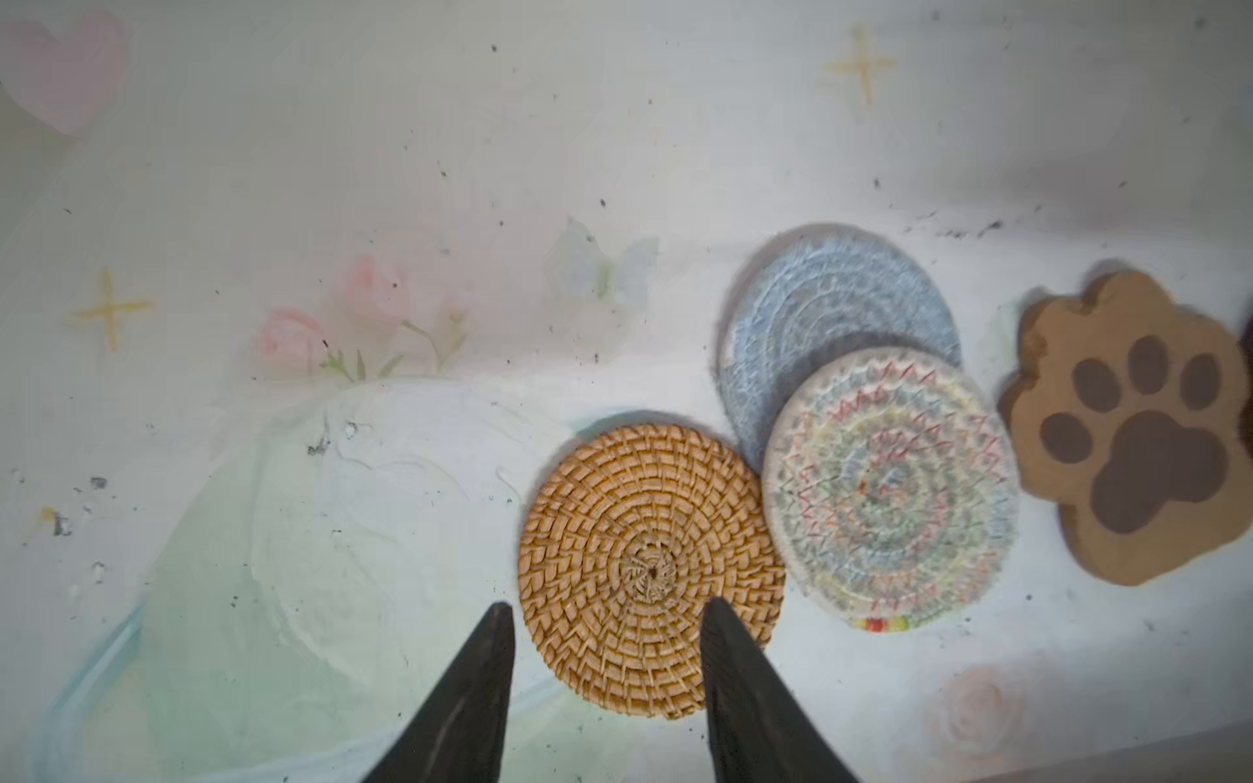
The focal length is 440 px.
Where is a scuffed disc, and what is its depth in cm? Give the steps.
Location: (889, 479)
Endpoints: (834, 362), (945, 611)
Size in the image = sqrt((945 - 834)**2 + (611 - 362)**2) = 273 px
Actual size ~ 10.3 cm
Depth = focal length * actual size / size in the image = 440 * 10.3 / 273 = 16.6 cm
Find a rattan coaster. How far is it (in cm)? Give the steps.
Location: (646, 534)
Endpoints: (550, 667), (747, 468)
Size in the image = sqrt((747 - 550)**2 + (667 - 468)**2) = 280 px
Actual size ~ 10.6 cm
Depth = focal length * actual size / size in the image = 440 * 10.6 / 280 = 16.7 cm
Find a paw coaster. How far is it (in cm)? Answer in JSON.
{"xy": [1124, 400], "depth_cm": 19.2}
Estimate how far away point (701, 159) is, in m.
0.19
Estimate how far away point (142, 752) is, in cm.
16.4
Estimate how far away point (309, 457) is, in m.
0.17
